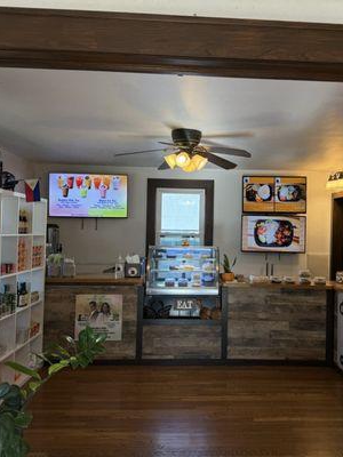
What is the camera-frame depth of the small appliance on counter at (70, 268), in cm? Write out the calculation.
Edge pixels: (68, 257), (68, 276)
Real size across the line of sight ≈ 21.8 cm
Size in the image = 276 - 257 = 19 px
Focal length ≈ 370 px
Depth = focal length * real size / size in the image = 370 * 21.8 / 19 = 424.5 cm
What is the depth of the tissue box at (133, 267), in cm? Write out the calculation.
Edge pixels: (133, 254), (133, 277)
Real size across the line of sight ≈ 26.9 cm
Size in the image = 277 - 254 = 23 px
Depth = focal length * real size / size in the image = 370 * 26.9 / 23 = 432.7 cm
